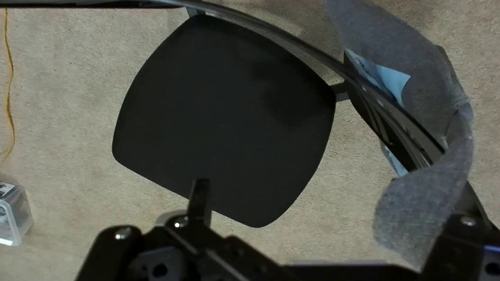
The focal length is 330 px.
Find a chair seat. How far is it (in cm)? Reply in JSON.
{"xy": [225, 121], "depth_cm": 69.2}
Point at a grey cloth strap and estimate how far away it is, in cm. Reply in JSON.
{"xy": [420, 197], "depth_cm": 13.9}
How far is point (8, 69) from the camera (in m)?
1.231
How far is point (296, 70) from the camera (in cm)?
62.6
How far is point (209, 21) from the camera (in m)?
0.600
